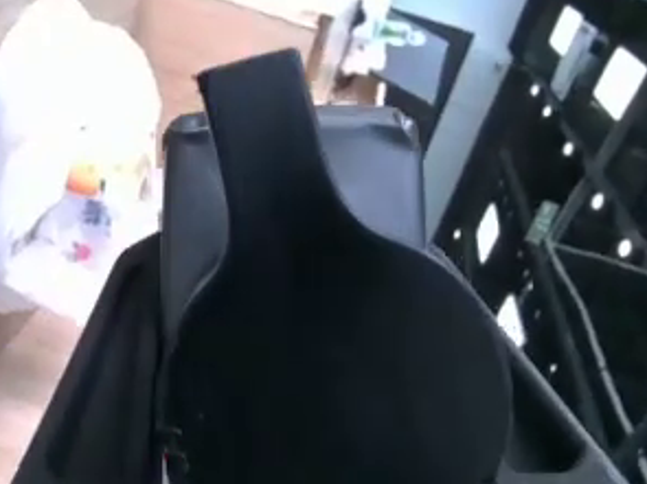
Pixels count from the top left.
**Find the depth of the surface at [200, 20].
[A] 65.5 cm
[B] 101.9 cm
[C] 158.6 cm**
[B] 101.9 cm

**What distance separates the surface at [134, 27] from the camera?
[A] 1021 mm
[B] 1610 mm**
[A] 1021 mm

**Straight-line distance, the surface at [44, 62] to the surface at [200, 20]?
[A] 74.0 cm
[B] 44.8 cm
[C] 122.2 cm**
[B] 44.8 cm

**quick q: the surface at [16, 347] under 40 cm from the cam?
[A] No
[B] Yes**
[A] No

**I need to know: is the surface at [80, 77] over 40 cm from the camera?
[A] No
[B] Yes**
[B] Yes

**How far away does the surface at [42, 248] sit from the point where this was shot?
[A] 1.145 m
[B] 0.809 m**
[B] 0.809 m

